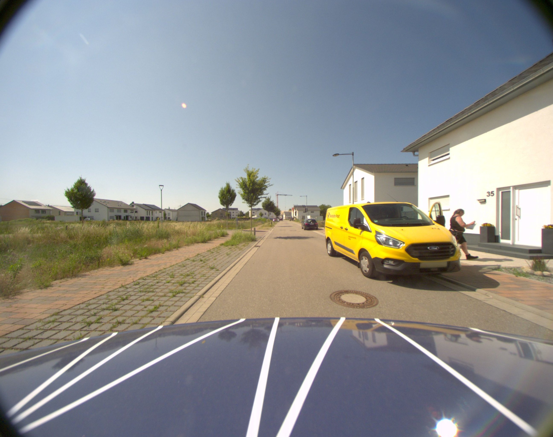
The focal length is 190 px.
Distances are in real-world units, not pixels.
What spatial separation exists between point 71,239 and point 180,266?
14060 mm

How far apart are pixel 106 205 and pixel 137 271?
9184 cm

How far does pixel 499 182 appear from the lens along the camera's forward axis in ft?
25.1

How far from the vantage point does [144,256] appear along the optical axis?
7594mm

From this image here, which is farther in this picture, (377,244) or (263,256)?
(263,256)

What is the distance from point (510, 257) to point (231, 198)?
73.4 feet

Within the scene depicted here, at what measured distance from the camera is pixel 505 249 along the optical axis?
23.0 feet

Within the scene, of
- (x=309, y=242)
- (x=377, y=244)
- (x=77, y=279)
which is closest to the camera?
(x=377, y=244)

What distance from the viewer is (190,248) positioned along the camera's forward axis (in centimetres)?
1079

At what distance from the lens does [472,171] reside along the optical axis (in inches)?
345

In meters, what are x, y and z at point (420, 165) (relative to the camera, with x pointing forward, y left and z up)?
(12.03, -8.83, 3.39)

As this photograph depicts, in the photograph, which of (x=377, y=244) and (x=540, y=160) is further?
(x=540, y=160)

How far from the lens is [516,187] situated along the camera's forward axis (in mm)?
7101

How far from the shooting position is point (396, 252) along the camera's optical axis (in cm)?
432

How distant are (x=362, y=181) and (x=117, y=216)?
93.7 meters

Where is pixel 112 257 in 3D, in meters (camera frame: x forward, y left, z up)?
(6.13, 5.20, -1.17)

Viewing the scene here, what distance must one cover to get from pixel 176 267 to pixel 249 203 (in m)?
10.4

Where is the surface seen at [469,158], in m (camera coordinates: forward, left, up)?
(8.89, -8.80, 2.85)

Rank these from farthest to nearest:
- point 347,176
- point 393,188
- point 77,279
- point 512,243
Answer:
1. point 347,176
2. point 393,188
3. point 512,243
4. point 77,279

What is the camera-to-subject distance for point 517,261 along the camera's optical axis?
6.17 m

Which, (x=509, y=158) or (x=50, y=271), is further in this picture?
(x=509, y=158)

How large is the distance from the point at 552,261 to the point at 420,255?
5.70 metres

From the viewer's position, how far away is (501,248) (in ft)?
24.6
